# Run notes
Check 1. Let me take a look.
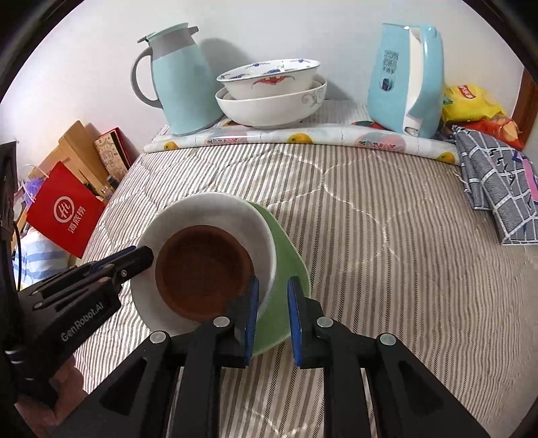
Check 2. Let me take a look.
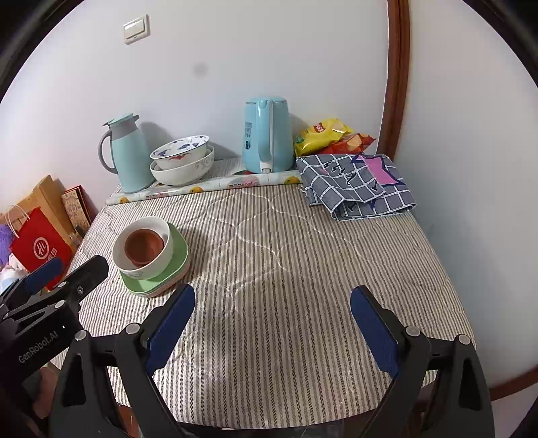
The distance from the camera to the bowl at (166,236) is 32.5cm.
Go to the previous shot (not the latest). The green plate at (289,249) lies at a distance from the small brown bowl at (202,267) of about 7.0cm.
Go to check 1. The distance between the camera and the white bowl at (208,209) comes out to 16.2cm.
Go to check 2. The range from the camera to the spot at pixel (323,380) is 21.6cm.
